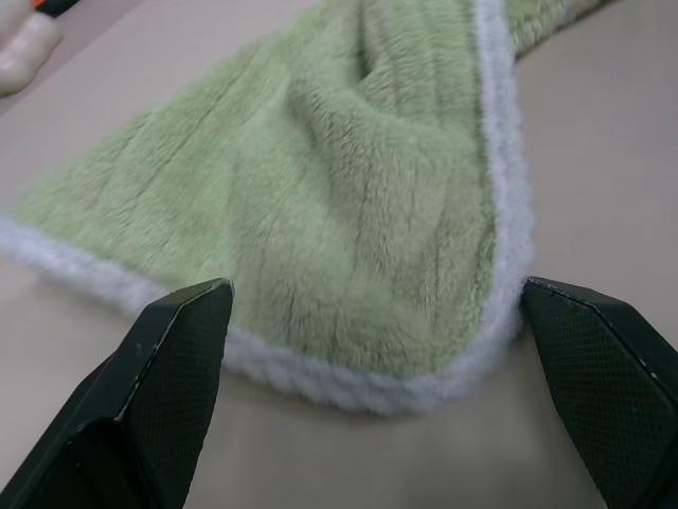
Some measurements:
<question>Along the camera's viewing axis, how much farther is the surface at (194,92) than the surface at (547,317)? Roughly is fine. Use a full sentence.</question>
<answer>Seen from the camera, the surface at (194,92) lies further off than the surface at (547,317) by about 68 mm.</answer>
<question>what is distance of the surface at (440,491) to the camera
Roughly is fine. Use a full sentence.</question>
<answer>Along the camera's viewing axis, the surface at (440,491) is 80 mm out.</answer>
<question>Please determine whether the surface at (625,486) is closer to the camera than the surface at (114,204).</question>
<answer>Yes.</answer>
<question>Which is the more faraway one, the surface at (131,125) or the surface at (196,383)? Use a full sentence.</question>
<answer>Of the two, the surface at (131,125) and the surface at (196,383), the farther is the surface at (131,125).</answer>
